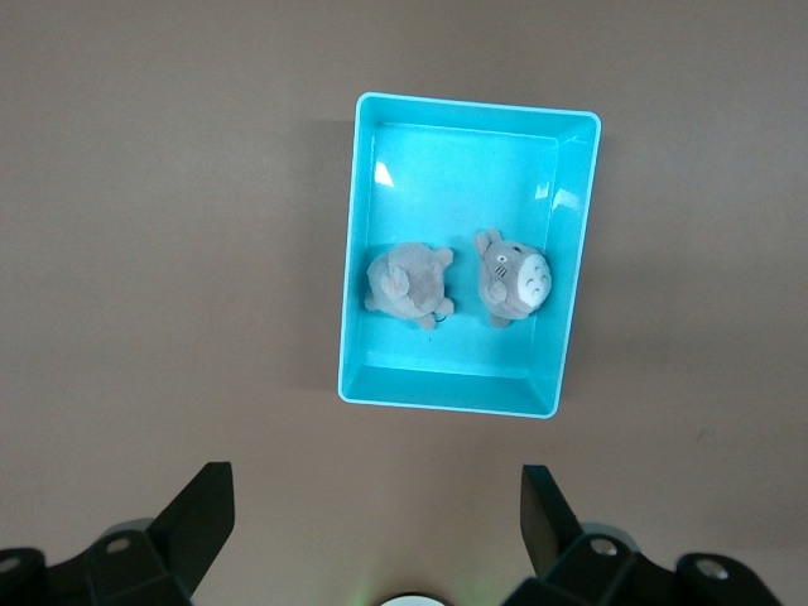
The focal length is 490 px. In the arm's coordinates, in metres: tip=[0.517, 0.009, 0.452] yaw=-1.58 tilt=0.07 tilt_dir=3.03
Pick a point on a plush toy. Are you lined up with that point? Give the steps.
Plush toy: pixel (405, 277)
Going straight down, the gripper lands at: (401, 308)
Offset right in the image ≈ 0.006 m
Offset up in the image ≈ 0.037 m
Image right, in the arm's axes = (cos(yaw), sin(yaw)) = (cos(-1.58), sin(-1.58)) = (-0.009, -1.000)
Image up, in the arm's axes = (-sin(yaw), cos(yaw)) = (1.000, -0.009)
Move = offset right × image right + offset up × image up = 0.006 × (-0.009, -1.000) + 0.037 × (1.000, -0.009) = (0.037, -0.006) m
Target = tip + move = (0.517, 0.009) + (0.037, -0.006) = (0.554, 0.003) m
Length of the move = √(0.037² + (-0.006)²) = 0.037 m
Lined up (within 0.02 m)? 0.037 ≥ 0.02, so no
